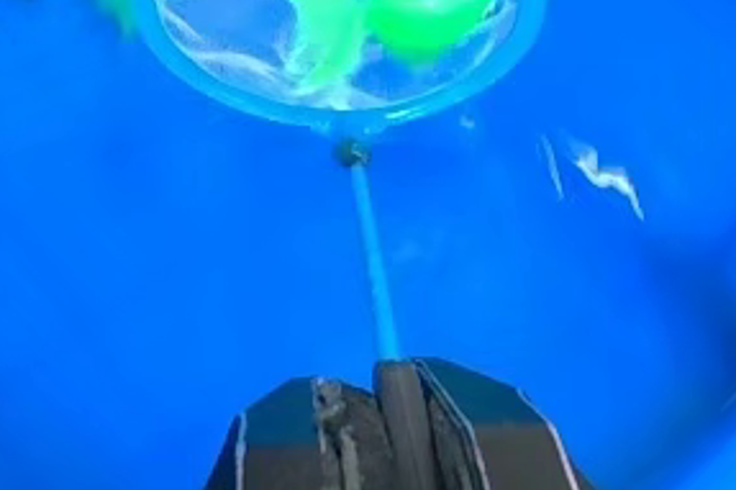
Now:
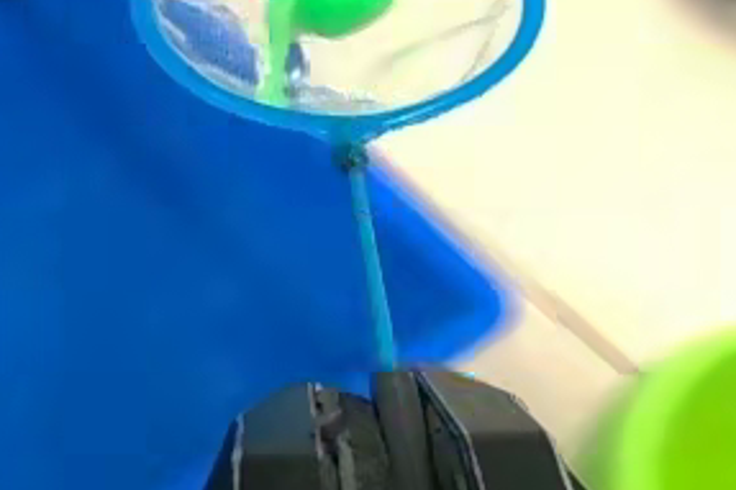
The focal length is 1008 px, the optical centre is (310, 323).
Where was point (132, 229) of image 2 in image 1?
hidden
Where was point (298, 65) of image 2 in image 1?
moved
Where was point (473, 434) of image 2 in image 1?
on the gripper
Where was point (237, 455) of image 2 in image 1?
on the gripper
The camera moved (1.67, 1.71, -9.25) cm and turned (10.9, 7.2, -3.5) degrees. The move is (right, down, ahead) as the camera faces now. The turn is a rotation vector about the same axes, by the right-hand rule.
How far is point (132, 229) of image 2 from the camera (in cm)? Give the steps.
Match in image 1: hidden, so can't triangulate
Estimated depth ~ 33.0 cm
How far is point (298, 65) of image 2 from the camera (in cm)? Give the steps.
Match in image 1: it moved, so can't triangulate
Estimated depth ~ 18.4 cm
